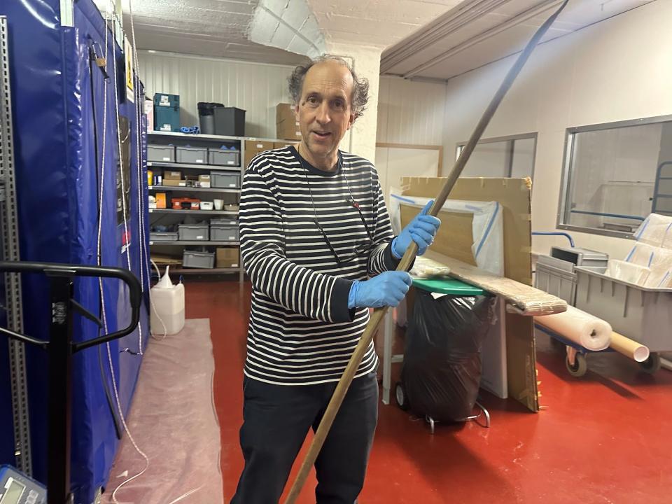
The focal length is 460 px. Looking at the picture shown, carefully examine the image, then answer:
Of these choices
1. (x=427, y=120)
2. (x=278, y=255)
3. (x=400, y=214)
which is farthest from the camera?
(x=427, y=120)

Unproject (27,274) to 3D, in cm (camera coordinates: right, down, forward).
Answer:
(-108, 8, 159)

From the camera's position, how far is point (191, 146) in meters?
5.46

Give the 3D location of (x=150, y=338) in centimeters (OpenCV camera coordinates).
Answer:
(-145, 67, 356)

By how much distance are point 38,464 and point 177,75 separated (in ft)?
17.0

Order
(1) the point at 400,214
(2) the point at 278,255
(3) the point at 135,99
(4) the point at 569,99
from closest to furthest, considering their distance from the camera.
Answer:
(2) the point at 278,255
(3) the point at 135,99
(1) the point at 400,214
(4) the point at 569,99

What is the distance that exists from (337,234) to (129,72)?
1.82m

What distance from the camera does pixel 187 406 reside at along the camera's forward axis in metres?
2.63

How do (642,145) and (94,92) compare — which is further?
(642,145)

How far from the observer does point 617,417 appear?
2.66 metres

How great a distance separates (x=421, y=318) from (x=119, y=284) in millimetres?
1520

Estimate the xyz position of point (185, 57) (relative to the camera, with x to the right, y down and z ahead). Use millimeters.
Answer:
(-1904, -2461, 5762)

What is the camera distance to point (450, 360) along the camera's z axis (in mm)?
2336

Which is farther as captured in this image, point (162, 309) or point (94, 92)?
point (162, 309)

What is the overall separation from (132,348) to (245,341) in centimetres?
118

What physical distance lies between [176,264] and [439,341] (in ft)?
13.6

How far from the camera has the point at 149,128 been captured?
17.4 feet

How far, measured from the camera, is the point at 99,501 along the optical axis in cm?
181

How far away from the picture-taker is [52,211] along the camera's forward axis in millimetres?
1560

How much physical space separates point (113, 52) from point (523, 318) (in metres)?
2.54

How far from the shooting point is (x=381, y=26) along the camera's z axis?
3416 millimetres

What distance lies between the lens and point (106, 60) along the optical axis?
185cm

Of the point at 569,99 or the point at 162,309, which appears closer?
the point at 162,309
